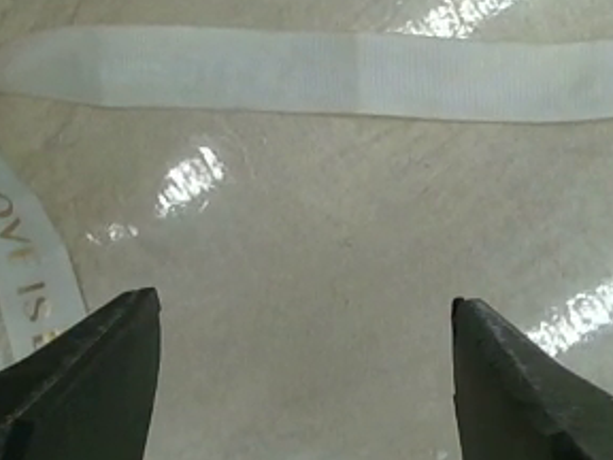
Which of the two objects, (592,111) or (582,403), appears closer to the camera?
(582,403)

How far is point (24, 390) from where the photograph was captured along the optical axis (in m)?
0.100

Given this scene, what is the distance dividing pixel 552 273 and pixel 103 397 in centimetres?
17.6

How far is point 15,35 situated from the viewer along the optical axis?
255mm

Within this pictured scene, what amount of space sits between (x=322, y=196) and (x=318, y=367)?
0.053 m

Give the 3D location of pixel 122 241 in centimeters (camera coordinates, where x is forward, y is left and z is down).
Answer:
(25.9, 5.6, 0.3)

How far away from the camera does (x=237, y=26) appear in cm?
25.4

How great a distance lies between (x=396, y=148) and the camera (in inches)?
10.06

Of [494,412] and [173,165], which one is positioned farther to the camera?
[173,165]

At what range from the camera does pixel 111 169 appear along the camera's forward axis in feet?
0.844

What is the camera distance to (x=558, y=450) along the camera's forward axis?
0.081 m

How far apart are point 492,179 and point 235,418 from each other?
0.356 ft

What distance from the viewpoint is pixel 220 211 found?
0.846ft

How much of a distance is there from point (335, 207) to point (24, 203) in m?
0.094

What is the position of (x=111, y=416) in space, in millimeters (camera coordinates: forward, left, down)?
(120, 27, 26)

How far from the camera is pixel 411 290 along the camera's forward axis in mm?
258
